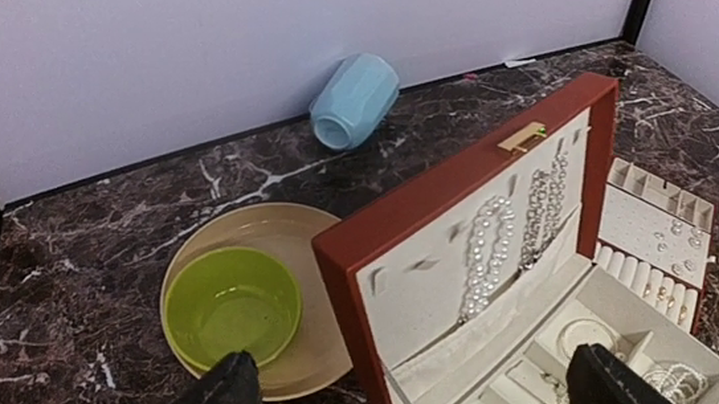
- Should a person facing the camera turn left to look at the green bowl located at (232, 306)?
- No
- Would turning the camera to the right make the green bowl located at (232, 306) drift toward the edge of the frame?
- Yes
